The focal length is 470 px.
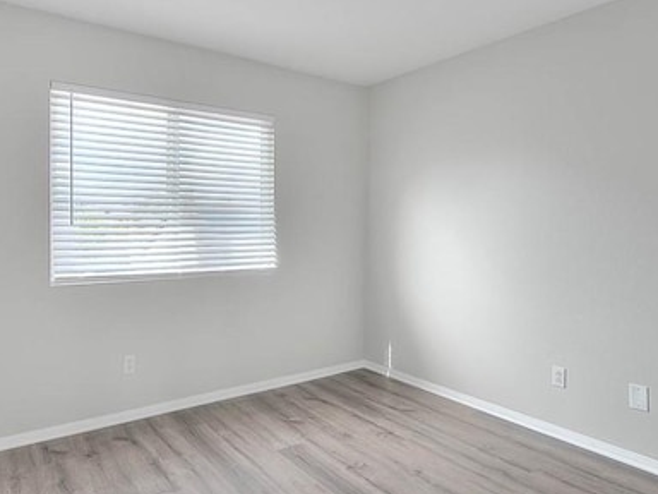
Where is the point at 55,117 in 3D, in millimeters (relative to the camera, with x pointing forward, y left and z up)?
(2650, 1639, 774)

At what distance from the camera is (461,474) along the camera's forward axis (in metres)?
2.49

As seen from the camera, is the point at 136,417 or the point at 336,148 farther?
the point at 336,148

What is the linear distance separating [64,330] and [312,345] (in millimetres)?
1934

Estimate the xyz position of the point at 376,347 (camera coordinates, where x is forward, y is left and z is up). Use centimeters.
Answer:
(420, -40, -89)

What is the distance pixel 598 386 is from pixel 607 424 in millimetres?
205

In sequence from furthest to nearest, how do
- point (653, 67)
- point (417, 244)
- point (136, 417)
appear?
point (417, 244)
point (136, 417)
point (653, 67)

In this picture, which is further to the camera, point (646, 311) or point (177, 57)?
point (177, 57)

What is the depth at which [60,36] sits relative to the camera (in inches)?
104

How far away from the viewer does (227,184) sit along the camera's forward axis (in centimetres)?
340

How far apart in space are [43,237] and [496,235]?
9.46 feet

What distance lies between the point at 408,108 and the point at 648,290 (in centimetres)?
213

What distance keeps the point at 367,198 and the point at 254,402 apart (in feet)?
6.60

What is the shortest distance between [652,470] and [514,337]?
95 cm

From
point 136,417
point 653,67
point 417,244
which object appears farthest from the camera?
point 417,244

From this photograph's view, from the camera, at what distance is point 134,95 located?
2914 millimetres

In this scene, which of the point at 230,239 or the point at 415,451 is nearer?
the point at 415,451

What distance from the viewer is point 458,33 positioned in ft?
10.1

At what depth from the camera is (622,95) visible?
104 inches

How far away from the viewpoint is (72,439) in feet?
8.76

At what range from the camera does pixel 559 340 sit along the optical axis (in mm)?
2964

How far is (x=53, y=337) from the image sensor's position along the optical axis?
2668 millimetres

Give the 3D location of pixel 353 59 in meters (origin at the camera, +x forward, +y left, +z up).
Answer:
(3.50, -0.17, 1.41)
